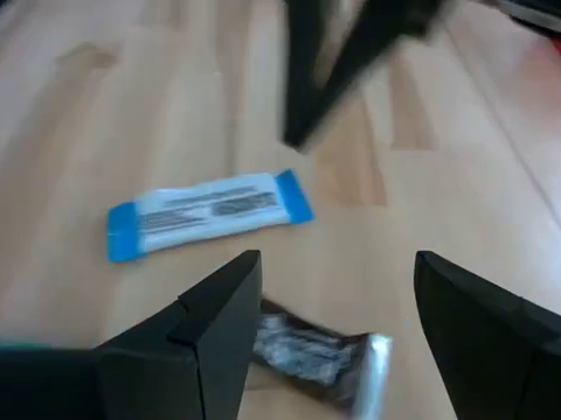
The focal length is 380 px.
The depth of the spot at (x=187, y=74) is 10.8 inches.
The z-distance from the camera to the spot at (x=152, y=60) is 11.1 inches.
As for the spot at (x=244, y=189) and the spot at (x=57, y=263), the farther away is the spot at (x=244, y=189).
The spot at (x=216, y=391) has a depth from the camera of 2.8 inches.
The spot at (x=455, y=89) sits 11.4 inches from the camera.
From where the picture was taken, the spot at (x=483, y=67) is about 12.3 inches away.
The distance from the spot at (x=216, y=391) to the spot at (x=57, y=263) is 5.3 inches.
